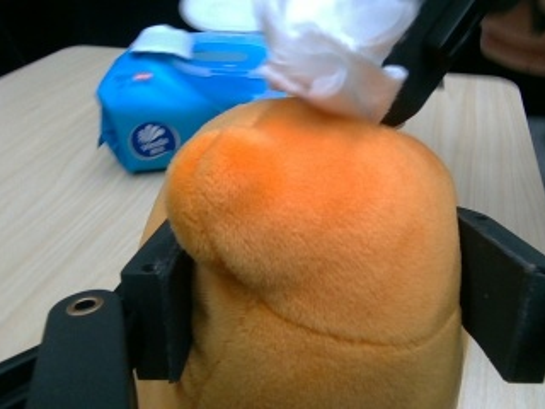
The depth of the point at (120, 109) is 263 mm.
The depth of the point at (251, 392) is 70 mm.
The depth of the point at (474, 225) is 82 mm.
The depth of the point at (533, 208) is 237 mm.
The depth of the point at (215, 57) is 291 mm.
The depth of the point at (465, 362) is 168 mm.
